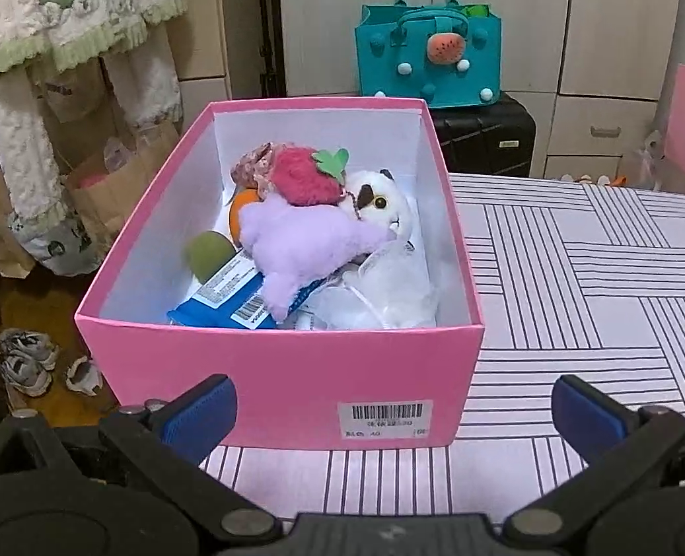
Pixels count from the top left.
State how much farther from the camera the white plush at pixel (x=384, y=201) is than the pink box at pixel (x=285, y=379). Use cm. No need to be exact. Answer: 13
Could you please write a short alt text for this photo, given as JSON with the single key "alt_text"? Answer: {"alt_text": "A pink box holding plush toys and a blue packet, seen from above a robot gripper in a cluttered room"}
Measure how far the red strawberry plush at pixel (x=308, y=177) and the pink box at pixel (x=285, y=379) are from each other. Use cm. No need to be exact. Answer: 16
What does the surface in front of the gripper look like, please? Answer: White with dark striped line patterns
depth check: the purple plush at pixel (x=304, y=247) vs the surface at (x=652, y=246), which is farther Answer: surface at (x=652, y=246)
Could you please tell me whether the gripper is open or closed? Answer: It is open
